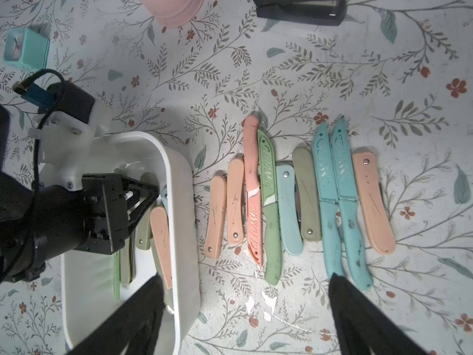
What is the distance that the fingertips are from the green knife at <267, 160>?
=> 16.1 cm
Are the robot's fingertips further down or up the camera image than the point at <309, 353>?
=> up
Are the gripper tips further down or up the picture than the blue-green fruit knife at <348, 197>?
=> down
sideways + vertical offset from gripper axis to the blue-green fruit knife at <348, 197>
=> right by 10.4 cm; down by 2.8 cm
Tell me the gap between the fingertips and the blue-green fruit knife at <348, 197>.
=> 16.0 cm
